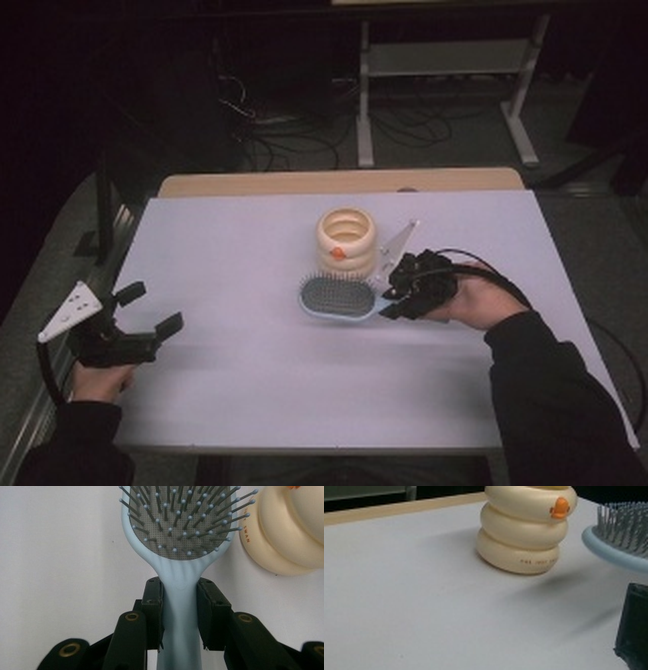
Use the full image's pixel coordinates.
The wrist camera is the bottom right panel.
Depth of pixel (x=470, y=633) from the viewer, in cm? Approx. 27.5 cm
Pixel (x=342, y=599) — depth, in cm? Approx. 27.3 cm
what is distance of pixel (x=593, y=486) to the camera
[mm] Approx. 1493 mm
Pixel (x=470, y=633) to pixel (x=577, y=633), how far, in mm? Approx. 103 mm
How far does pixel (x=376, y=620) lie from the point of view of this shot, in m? Approx. 0.261 m
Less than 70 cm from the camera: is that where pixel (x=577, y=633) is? Yes
